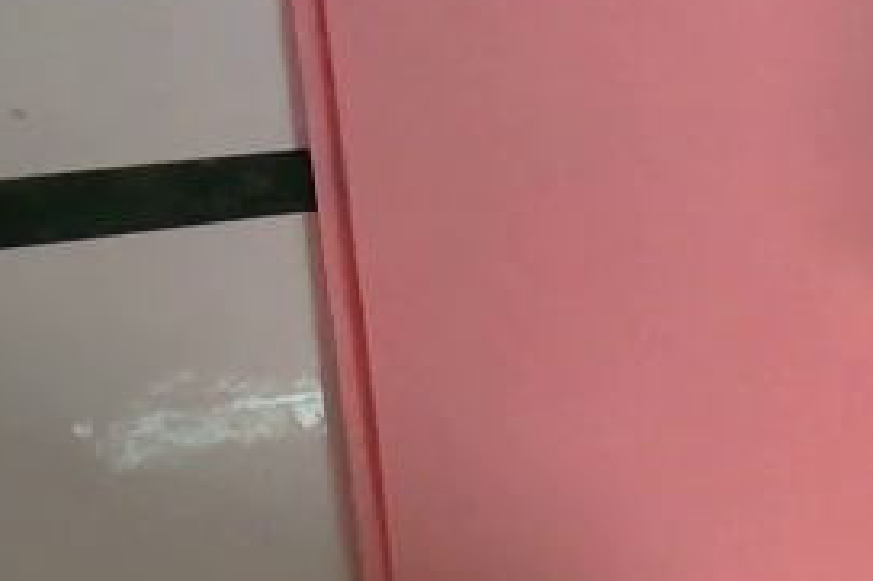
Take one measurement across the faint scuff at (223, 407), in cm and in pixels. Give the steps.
Real span ≈ 1.5 cm
Opposite edges: (83, 437), (318, 387)
Apparent span = √((318 - 83)² + (437 - 387)²) = 240 px
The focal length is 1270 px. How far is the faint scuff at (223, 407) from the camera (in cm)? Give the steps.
Depth = focal length × real span / apparent span = 1270 × 1.5 / 240 = 7.9 cm
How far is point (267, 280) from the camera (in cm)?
8.2
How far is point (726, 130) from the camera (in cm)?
9.8
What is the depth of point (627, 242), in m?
0.095
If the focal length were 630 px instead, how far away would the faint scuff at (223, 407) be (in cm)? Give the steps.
Depth = focal length × real span / apparent span = 630 × 1.5 / 240 = 3.9 cm
